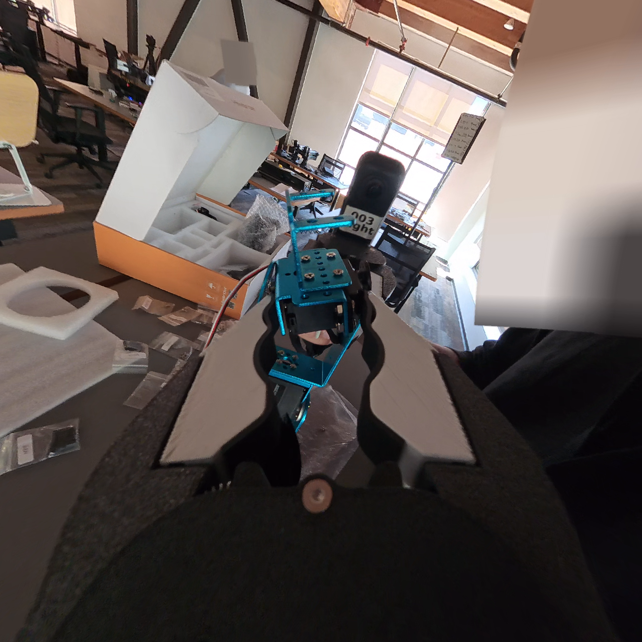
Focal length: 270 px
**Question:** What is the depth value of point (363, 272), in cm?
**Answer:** 24.5 centimeters

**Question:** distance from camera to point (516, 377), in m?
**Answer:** 0.300 meters

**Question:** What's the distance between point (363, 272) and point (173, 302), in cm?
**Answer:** 41.3 centimeters

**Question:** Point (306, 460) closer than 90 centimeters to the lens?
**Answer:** yes

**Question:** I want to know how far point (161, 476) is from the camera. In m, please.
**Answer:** 0.058 meters

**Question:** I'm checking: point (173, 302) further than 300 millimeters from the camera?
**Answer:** yes

